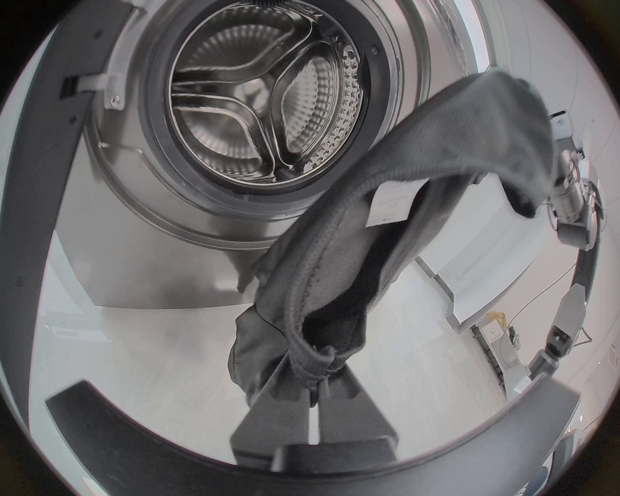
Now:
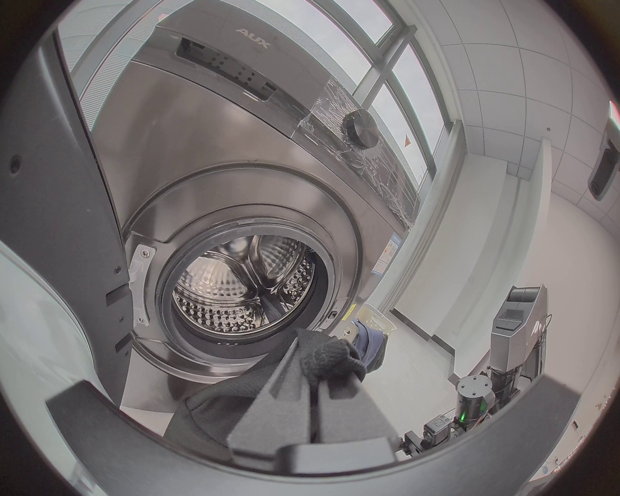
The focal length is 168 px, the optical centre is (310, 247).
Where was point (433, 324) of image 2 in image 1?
[439, 263]
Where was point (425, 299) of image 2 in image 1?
[436, 236]
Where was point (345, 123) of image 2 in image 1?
out of view
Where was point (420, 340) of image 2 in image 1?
[424, 275]
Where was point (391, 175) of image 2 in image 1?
out of view
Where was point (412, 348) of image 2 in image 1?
[417, 280]
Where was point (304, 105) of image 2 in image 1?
out of view
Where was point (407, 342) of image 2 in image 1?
[412, 273]
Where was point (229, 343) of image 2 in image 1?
[238, 191]
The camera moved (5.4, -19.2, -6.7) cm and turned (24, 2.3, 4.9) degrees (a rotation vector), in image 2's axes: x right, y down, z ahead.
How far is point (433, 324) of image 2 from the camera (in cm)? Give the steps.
In image 1: (439, 263)
Lens distortion: too large to triangulate
Depth by eye ≈ 181.4 cm
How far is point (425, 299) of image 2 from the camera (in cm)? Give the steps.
In image 1: (436, 236)
Lens distortion: too large to triangulate
Depth by eye ≈ 196.0 cm
